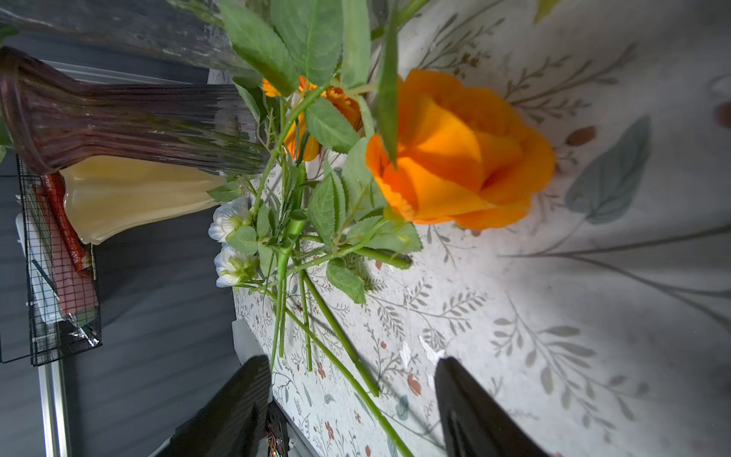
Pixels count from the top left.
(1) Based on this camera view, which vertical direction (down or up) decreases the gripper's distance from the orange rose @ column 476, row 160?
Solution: up
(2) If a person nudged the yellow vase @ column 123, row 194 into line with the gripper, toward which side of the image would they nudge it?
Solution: right
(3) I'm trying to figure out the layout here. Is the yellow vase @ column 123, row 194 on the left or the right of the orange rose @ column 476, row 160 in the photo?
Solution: left
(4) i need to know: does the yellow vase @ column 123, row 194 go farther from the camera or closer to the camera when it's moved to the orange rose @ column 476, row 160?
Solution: closer
